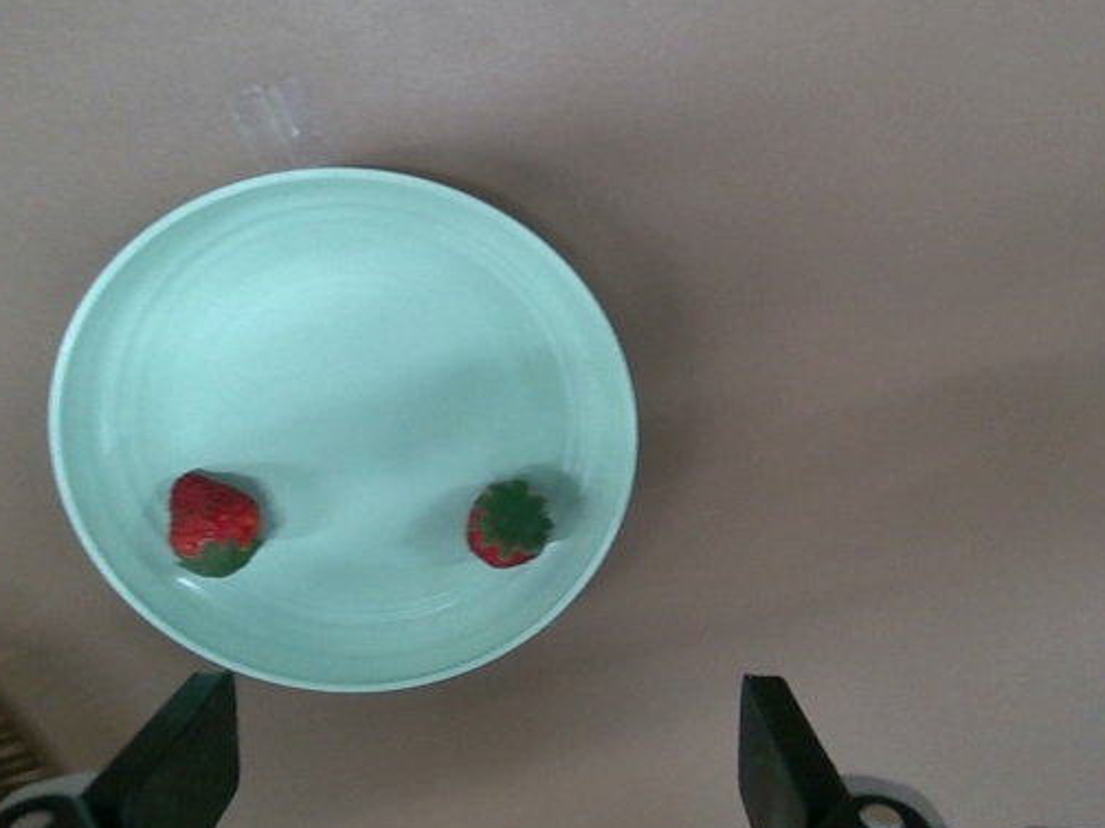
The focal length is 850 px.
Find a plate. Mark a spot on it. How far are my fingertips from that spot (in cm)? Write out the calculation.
Where the fingertips would meet: pixel (491, 693), depth ≈ 16.4 cm
Plate: pixel (345, 231), depth ≈ 28.6 cm
Ahead = object depth - fingertip depth = 28.6 - 16.4 = 12.2 cm
Right of the fingertips ≈ -5.6 cm
Down from the fingertips ≈ -10.9 cm
Total distance = √(ahead² + right² + down²) = √(12.2² + (-5.6)² + (-10.9)²) = 17.3 cm
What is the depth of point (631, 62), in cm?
28.6
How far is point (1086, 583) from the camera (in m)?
0.381
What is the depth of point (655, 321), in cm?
31.7
